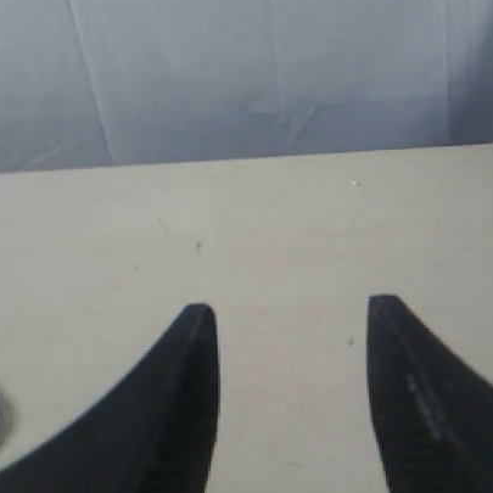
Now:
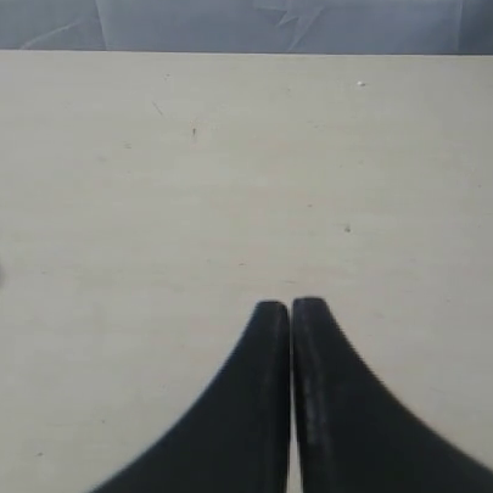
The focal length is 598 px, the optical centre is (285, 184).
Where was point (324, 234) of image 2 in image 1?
[329, 350]
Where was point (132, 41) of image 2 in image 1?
[135, 149]
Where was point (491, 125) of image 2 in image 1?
[484, 220]
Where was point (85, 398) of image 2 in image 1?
out of view
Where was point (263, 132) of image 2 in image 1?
[265, 241]
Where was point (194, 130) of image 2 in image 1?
[198, 244]
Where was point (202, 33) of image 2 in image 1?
[202, 137]
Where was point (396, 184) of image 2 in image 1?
[396, 290]
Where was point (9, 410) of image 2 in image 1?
out of view
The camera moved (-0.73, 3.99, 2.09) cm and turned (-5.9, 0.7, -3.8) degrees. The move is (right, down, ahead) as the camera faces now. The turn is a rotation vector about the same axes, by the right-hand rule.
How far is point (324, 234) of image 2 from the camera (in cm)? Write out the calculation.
Same point in image 1: (329, 350)
Lens distortion: small
With the camera's turn undone = (329, 350) rotated by (5.9, -0.7, 3.8) degrees = (312, 287)
Shift in y = 287 - 234 = 53 px
Pixels from centre = 287 - 184 = 103 px
Depth = (focal length × move down - pixels from centre × move ahead) / shift = (598 × 3.99 - 103 × 2.09) / 53 = (2386.02 - 215.27) / 53 = 2170.75 / 53 = 41.0 cm
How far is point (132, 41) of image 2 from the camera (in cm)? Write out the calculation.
Same point in image 1: (135, 149)
Lens distortion: small
With the camera's turn undone = (135, 149) rotated by (5.9, -0.7, 3.8) degrees = (130, 76)
Shift in y = 76 - 41 = 35 px
Pixels from centre = 76 - 184 = -108 px
Depth = (focal length × move down - pixels from centre × move ahead) / shift = (598 × 3.99 - (-108) × 2.09) / 35 = (2386.02 - (-225.72)) / 35 = 2611.74 / 35 = 74.6 cm
